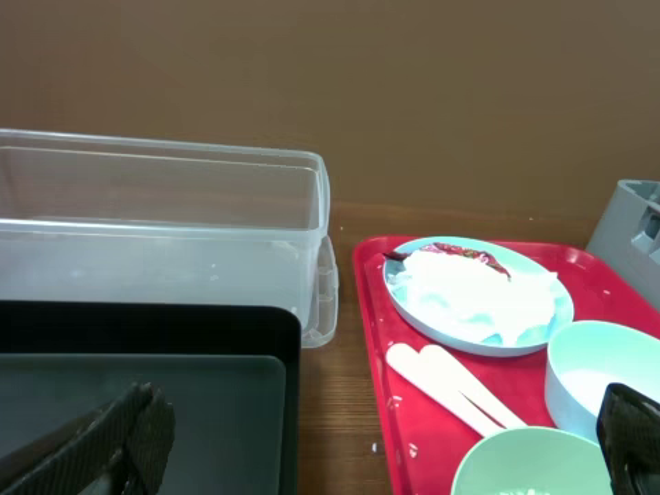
Which direction and how far sideways to align the fingertips with the pale green bowl at (536, 458)?
Best guess: 87 mm right.
Compute the x-y correction (gripper frame, no approach) needed to point the gripper at the red tray at (429, 439).
30 mm right and 170 mm down in the gripper's own frame.
Please report the left/right offset of the pale blue plate at (517, 263) from the gripper.
146 mm right.
Where is the pale green bowl at (536, 458) vertically relative to where my hand is pointing, in the wrist camera image?
Around 146 mm down, I think.
Would a 200 mm advance of the TCP along its approach vector fall short of the pale green bowl at (536, 458)? Yes or no?
no
How far must the end effector move forward until its tips are level with the red tray at (429, 439)?
138 mm ahead.
how far is the black tray at (44, 359) off the gripper centerline, left or right?
My estimate is 239 mm left.
